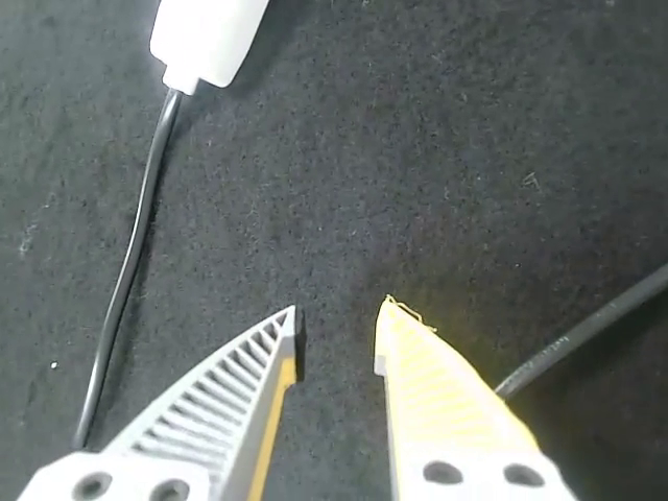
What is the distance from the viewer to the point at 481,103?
0.148m

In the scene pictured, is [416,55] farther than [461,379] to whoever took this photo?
Yes

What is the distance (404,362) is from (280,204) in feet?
0.261

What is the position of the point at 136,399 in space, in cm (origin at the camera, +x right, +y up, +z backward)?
(-6.7, -5.6, -17.3)

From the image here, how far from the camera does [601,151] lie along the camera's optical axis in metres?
0.135

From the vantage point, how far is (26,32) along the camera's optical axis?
0.734 ft

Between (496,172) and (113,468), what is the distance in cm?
12.3

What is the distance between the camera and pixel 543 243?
0.447 feet

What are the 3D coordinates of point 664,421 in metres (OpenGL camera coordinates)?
(0.087, -0.045, -0.120)

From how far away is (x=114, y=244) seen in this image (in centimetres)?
18.7

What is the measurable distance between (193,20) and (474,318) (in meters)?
0.136

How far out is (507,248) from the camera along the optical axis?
0.139 m

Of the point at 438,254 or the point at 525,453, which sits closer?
the point at 525,453

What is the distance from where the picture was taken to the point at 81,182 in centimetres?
19.7

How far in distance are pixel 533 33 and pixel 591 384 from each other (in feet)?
0.341

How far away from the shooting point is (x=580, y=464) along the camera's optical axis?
125mm

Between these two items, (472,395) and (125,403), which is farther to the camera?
(125,403)
